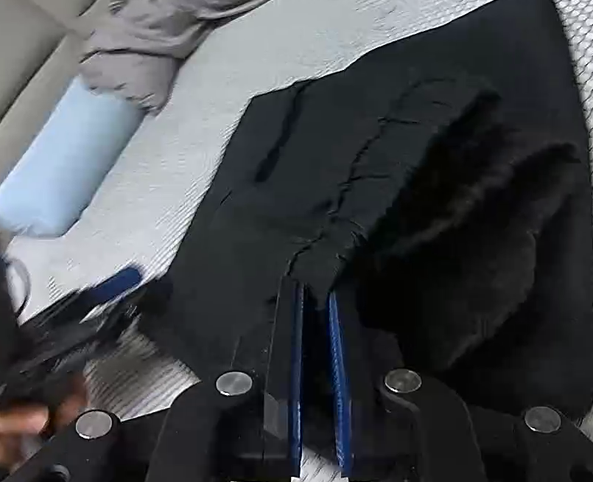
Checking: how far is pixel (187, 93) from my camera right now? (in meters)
0.780
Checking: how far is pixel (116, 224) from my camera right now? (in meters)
0.632
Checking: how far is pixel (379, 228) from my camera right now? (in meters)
0.146
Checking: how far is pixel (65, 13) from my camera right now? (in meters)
1.252
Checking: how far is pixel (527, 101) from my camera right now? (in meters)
0.220
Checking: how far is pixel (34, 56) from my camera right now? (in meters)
1.176
